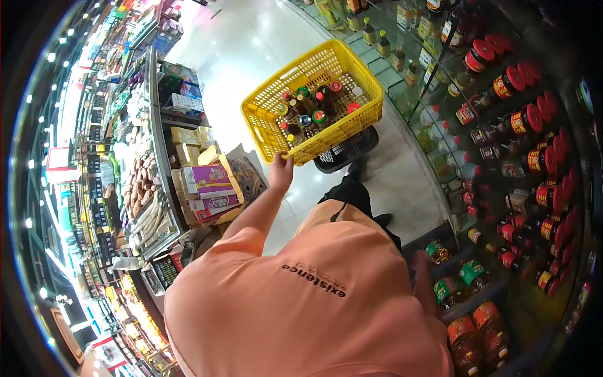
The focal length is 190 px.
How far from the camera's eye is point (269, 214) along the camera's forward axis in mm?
525

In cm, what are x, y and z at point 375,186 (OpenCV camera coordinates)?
(53.3, -4.4, 147.8)

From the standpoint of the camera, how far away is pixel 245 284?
0.647 feet

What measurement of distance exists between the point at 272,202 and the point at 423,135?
3.445 ft

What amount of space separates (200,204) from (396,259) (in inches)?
49.17

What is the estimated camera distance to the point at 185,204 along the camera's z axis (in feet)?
3.80

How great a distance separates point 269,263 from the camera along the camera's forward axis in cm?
24.7

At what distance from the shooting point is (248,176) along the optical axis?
1572 mm

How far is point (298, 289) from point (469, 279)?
0.93 m

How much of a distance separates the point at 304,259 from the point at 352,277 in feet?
0.26

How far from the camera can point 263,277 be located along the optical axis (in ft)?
0.71

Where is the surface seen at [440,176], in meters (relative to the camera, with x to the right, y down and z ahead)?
(0.828, -0.099, 1.005)

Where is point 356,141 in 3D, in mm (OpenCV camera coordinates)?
(360, -381, 1406)

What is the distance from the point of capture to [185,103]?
5.867 feet

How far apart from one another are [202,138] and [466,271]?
7.952ft

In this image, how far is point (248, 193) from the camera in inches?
57.90

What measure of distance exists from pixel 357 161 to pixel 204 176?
113.9cm

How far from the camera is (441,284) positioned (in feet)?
2.39
